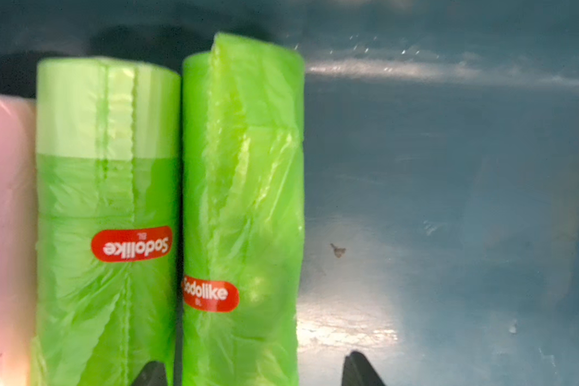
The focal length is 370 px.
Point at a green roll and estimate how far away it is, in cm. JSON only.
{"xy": [242, 83], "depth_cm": 10.4}
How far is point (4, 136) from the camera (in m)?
0.111
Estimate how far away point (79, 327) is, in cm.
10.8
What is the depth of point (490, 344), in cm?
16.2
